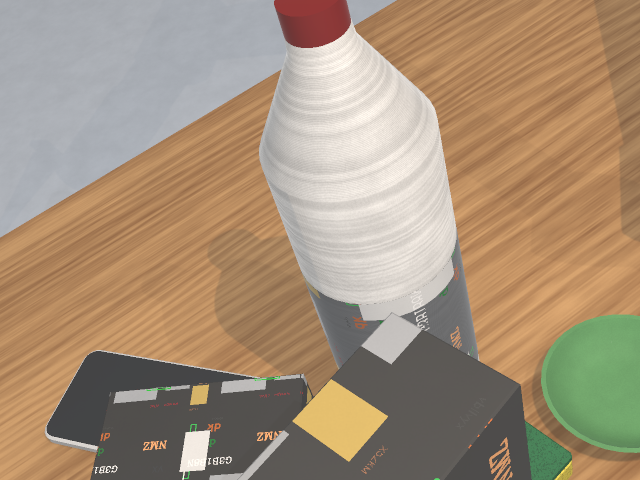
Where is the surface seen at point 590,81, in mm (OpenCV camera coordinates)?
(231, -136, 764)

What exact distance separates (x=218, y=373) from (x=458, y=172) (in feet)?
0.837

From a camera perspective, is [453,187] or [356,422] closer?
[356,422]

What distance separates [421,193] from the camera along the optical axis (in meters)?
0.418

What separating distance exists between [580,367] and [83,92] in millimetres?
2065

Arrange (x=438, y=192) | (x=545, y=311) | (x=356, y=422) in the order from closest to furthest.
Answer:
(x=356, y=422), (x=438, y=192), (x=545, y=311)

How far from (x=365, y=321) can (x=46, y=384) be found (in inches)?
12.49

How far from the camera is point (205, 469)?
15.38 inches

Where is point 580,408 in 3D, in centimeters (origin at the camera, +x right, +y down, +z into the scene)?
(16.3, 10.5, 55.8)

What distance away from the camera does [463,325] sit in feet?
1.673

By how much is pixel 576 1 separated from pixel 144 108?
63.74 inches

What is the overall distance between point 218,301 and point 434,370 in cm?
42.7

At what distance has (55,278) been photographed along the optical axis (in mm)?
752

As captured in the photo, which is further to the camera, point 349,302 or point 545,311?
point 545,311

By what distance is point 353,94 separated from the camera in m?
0.387

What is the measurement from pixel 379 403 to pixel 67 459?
1.353 feet

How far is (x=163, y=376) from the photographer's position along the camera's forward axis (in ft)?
2.119

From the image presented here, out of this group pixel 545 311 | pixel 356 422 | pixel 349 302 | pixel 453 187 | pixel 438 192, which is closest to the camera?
pixel 356 422

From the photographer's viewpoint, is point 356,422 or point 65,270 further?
point 65,270

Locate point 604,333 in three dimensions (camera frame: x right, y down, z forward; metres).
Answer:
(0.184, 0.061, 0.579)

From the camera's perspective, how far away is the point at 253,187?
0.772 m

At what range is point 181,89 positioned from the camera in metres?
2.319

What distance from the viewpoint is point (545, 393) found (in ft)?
1.808
